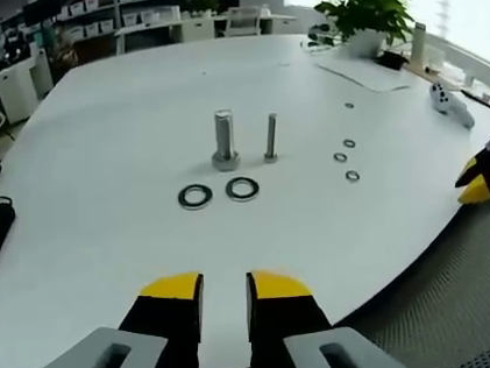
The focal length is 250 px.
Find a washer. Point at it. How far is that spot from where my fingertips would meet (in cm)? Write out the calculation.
Where the fingertips would meet: pixel (215, 259), depth ≈ 12.4 cm
Washer: pixel (233, 183), depth ≈ 27.3 cm
Forward = object depth - fingertip depth = 27.3 - 12.4 = 14.9 cm
Right of the fingertips ≈ 1.8 cm
Down from the fingertips ≈ -2.9 cm
Straight-line distance = sqrt(forward^2 + right^2 + down^2) = sqrt(14.9^2 + 1.8^2 + (-2.9)^2) = 15.3 cm
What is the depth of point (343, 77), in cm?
58.1
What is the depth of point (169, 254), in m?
0.205
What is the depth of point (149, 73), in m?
0.672
